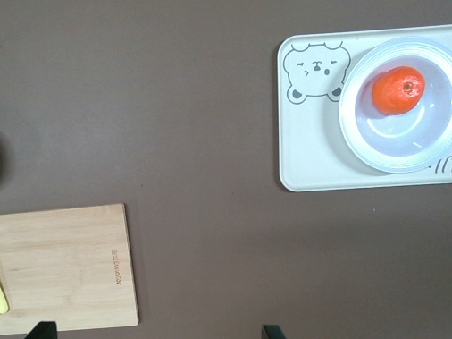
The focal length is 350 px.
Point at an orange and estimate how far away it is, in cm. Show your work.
Pixel: (397, 90)
Endpoints: (398, 67), (398, 114)
Apparent size = 114 − 67 = 47 px
Actual size ≈ 7.4 cm
Distance from the camera = focal length × actual size ÷ apparent size = 350 × 7.4 ÷ 47 = 55.1 cm
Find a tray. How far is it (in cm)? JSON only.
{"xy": [318, 160], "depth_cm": 62.4}
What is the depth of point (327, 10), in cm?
58.5
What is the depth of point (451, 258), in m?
0.646
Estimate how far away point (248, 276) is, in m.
0.665
